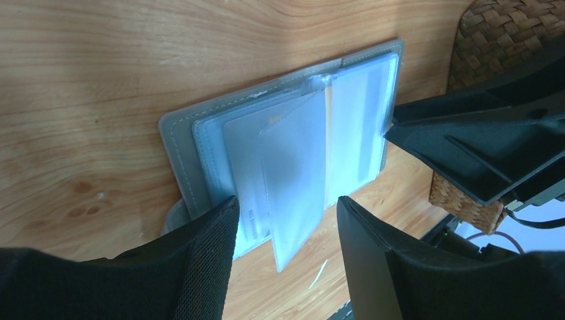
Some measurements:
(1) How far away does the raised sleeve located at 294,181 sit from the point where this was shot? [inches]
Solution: 7 in
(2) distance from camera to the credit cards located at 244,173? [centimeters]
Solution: 15 cm
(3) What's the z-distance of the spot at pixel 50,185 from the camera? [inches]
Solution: 4 in
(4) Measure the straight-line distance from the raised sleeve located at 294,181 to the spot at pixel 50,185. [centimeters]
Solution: 12 cm
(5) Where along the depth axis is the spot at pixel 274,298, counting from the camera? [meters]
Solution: 0.24 m
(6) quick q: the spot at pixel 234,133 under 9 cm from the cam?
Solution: no
